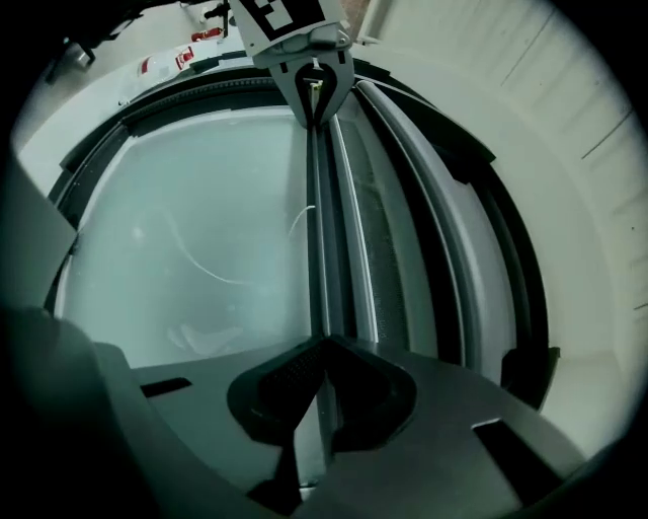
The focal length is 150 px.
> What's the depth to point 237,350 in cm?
13.0
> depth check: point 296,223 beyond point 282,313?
Yes
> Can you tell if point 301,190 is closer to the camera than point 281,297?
No
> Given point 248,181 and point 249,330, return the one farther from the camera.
point 248,181
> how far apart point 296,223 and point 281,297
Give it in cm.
8.6
